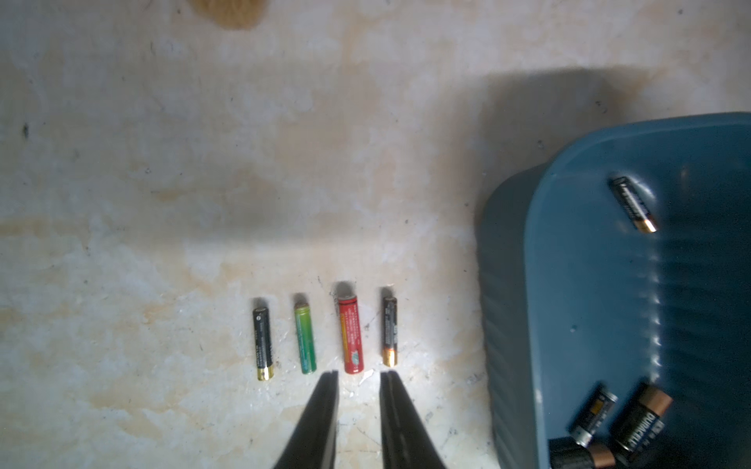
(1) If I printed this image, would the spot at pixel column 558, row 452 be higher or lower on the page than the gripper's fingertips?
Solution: lower
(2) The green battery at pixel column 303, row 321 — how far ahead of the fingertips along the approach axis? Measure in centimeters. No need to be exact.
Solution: 7
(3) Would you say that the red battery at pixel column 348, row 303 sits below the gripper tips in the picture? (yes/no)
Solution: no
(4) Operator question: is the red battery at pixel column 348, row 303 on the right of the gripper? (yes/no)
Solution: no
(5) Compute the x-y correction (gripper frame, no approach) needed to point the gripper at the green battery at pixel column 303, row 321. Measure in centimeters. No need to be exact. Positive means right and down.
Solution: (-4, 4)
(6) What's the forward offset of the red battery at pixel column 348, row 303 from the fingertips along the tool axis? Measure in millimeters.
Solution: 70
